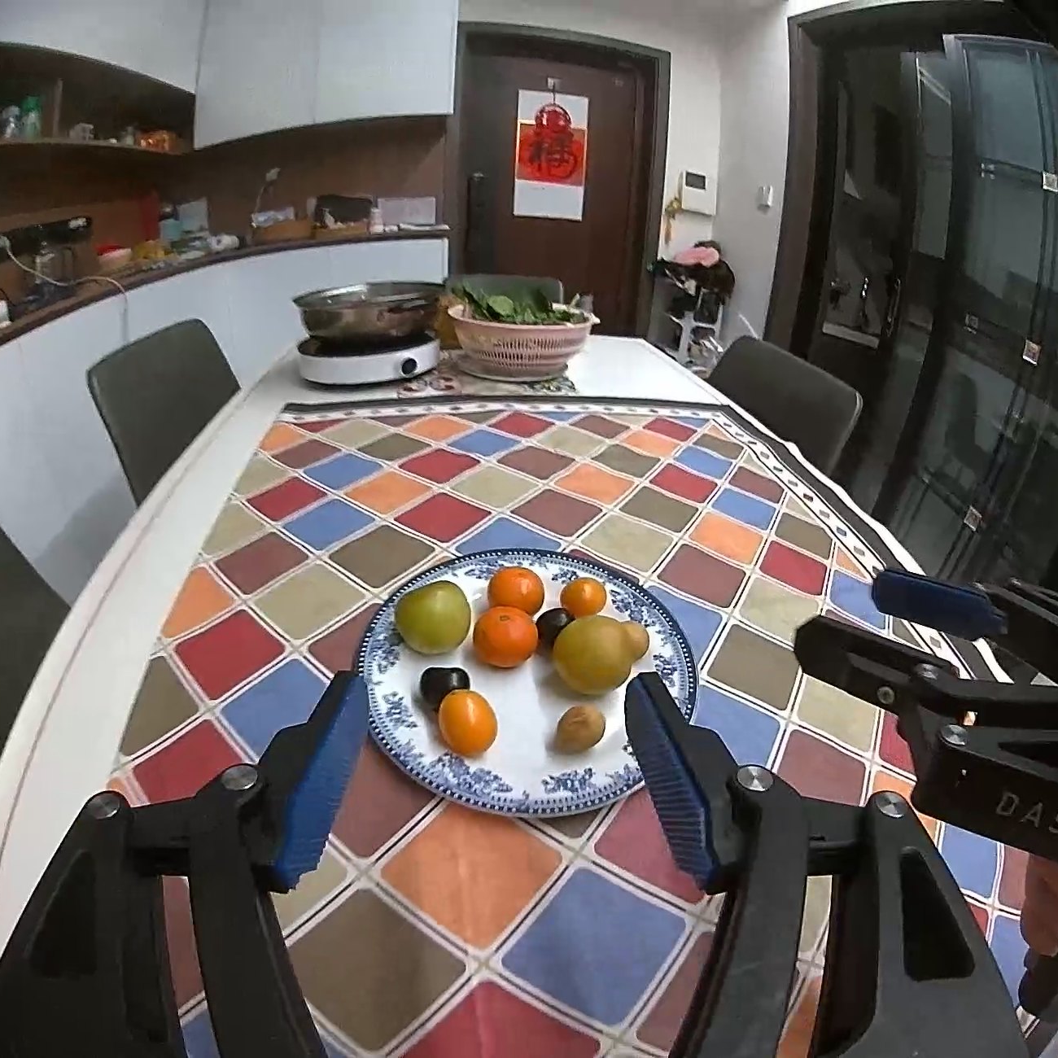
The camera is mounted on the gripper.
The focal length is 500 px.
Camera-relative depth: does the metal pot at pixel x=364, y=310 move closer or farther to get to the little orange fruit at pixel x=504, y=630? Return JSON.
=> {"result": "closer"}
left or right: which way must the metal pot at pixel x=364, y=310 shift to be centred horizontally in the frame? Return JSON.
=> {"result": "right"}
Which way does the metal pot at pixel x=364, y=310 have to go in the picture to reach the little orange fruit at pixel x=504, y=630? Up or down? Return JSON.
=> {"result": "down"}
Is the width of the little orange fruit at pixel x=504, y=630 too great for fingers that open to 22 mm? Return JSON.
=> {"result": true}
